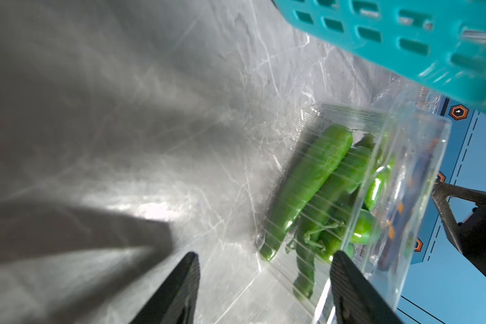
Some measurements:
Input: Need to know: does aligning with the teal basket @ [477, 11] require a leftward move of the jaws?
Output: Nope.
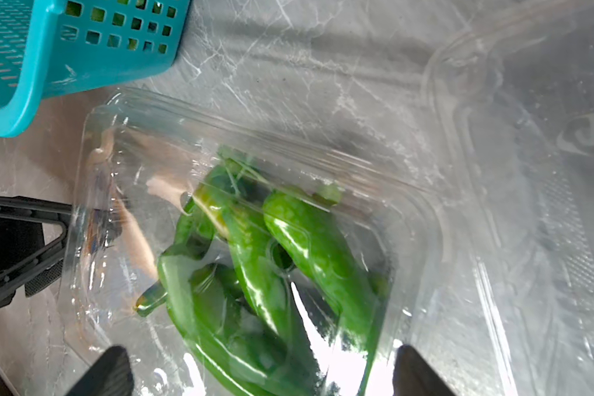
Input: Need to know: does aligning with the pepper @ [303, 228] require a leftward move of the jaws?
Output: Nope.
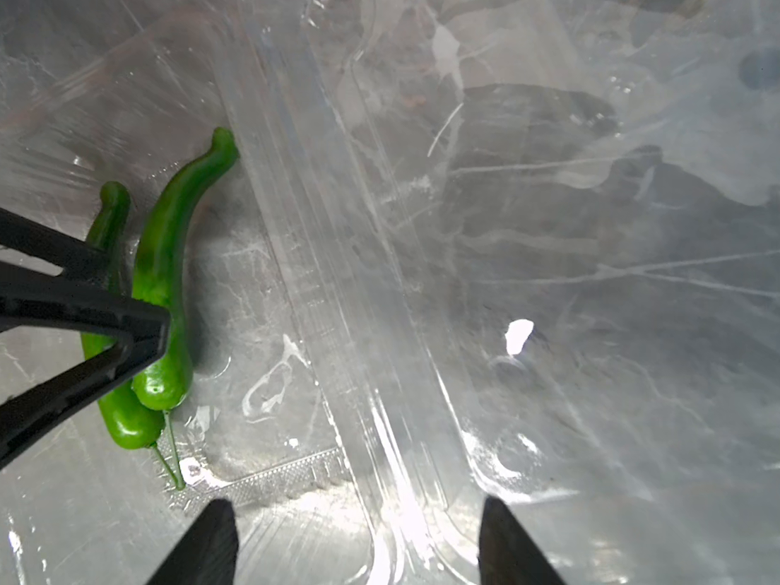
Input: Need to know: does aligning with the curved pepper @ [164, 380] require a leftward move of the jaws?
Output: Yep.
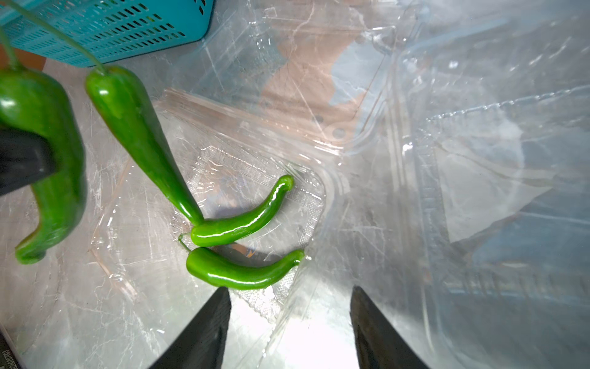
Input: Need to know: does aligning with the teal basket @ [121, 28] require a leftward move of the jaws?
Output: Yep.
